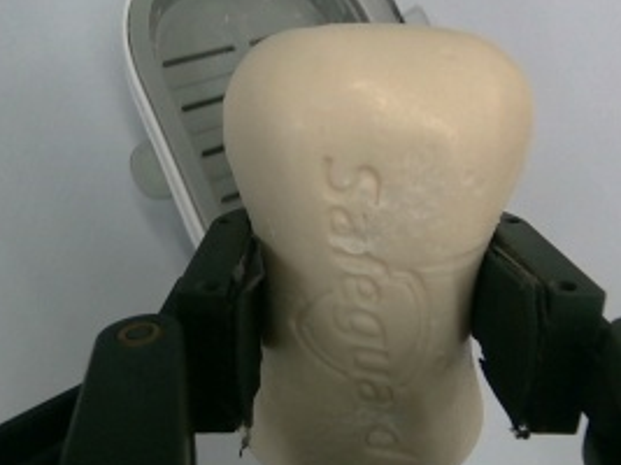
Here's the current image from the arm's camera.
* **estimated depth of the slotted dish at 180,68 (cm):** 17
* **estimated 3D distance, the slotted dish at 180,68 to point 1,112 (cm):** 8
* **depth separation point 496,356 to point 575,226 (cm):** 14
